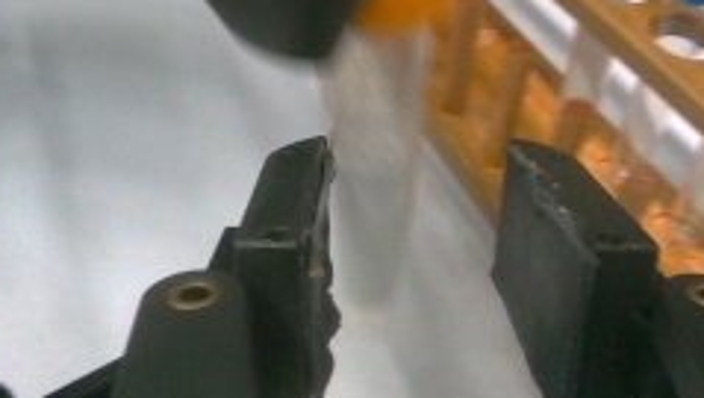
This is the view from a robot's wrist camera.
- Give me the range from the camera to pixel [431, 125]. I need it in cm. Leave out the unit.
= 27.1
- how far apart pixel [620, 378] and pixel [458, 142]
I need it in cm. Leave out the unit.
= 18.5
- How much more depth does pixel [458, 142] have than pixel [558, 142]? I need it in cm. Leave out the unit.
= 5.6
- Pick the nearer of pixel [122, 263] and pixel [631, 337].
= pixel [631, 337]
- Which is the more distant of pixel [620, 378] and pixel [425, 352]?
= pixel [425, 352]
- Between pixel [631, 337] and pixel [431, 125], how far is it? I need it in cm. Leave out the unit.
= 19.9
